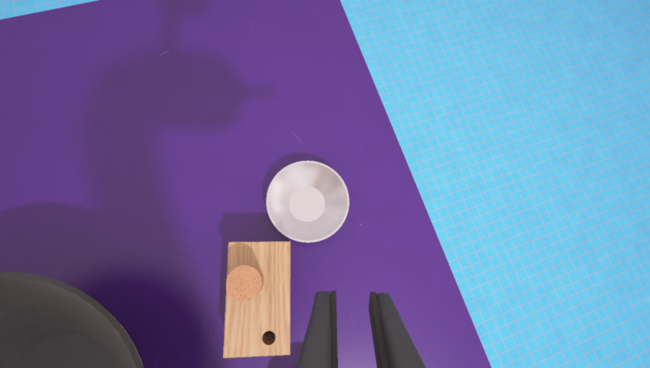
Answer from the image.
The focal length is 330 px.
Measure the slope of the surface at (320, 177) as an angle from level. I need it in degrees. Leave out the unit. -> 42
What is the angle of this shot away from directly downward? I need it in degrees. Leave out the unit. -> 15
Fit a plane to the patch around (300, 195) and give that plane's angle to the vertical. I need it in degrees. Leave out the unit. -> 90
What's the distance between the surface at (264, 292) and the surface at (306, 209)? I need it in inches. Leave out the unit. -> 4.3
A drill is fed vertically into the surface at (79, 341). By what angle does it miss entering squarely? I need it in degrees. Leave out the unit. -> 0
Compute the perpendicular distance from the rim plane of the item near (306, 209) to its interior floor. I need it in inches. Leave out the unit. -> 0.9
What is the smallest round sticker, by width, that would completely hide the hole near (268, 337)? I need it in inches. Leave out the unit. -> 0.5
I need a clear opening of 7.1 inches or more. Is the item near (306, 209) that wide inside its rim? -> no
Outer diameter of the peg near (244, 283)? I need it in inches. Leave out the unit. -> 1.2
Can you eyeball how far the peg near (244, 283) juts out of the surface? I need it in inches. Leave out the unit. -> 1.2
